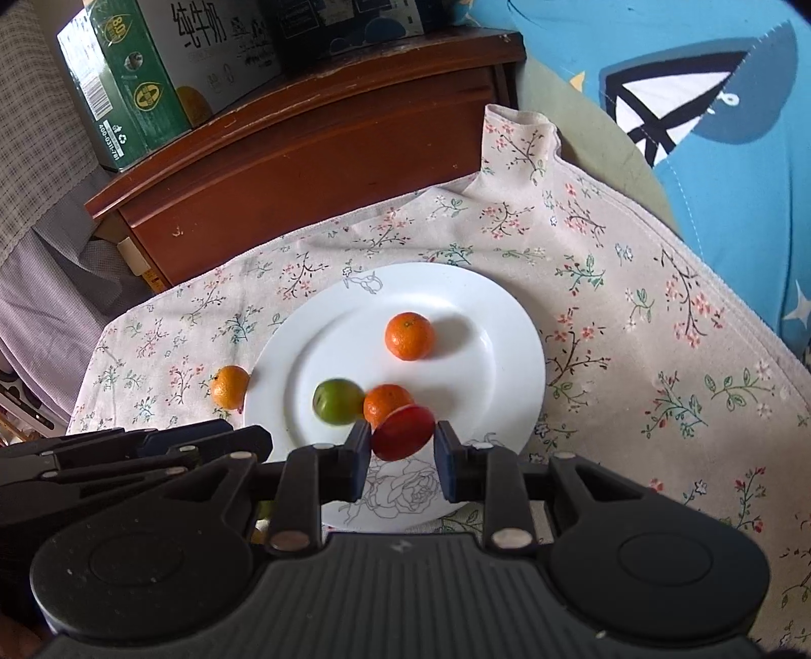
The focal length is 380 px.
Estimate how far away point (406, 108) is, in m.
0.305
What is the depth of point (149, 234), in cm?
36.1
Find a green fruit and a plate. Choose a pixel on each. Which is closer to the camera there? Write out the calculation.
Green fruit: at (337, 402), depth ≈ 21.8 cm
Plate: at (487, 325), depth ≈ 24.9 cm
Compare the depths: 21.8 < 24.9
Closer: green fruit
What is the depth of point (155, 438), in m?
0.161
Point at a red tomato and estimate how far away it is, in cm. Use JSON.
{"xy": [402, 431], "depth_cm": 14.0}
